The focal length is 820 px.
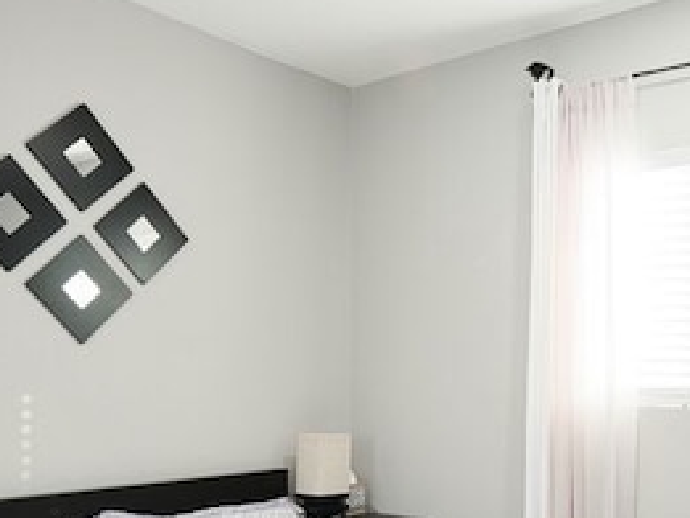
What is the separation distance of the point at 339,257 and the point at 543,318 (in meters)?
1.24

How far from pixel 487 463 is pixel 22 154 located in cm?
211

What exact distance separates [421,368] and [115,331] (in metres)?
1.32

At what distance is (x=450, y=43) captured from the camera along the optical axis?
370 cm

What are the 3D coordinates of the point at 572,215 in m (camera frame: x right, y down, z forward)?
(0.90, -0.17, 3.21)

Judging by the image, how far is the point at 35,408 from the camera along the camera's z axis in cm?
305

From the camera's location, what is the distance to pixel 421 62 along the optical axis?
3.93 metres

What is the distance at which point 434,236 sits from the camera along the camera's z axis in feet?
12.5

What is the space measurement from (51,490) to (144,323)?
0.70 meters

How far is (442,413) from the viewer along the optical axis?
12.1ft

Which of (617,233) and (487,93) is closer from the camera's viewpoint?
(617,233)

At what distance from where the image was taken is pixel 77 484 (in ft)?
10.2

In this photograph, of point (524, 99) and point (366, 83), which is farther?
point (366, 83)

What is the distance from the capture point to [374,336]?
4.03 metres

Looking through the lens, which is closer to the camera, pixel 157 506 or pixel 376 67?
pixel 157 506

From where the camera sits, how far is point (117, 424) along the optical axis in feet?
10.7

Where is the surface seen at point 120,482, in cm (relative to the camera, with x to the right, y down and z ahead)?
(-83, 85, 322)

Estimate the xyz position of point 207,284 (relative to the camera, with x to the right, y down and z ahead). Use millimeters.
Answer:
(-545, 121, 3597)

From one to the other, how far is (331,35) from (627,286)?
163 cm

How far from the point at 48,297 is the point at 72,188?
401mm

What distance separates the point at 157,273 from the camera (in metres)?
3.43
